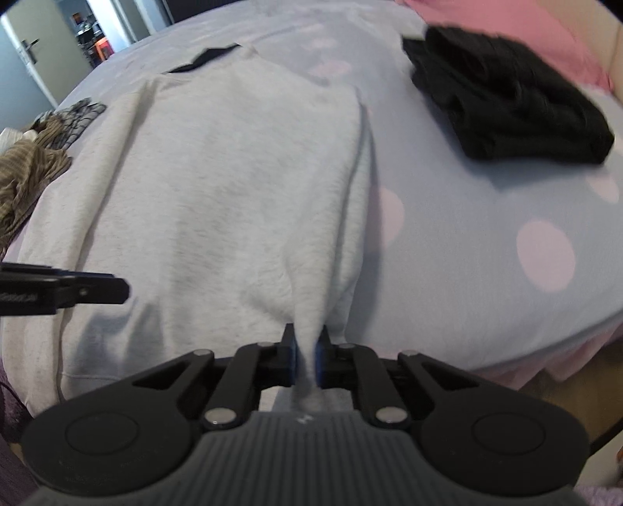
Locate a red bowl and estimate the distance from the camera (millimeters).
Not in view
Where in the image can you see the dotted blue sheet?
column 486, row 233
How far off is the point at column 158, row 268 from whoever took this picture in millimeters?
Around 245 mm
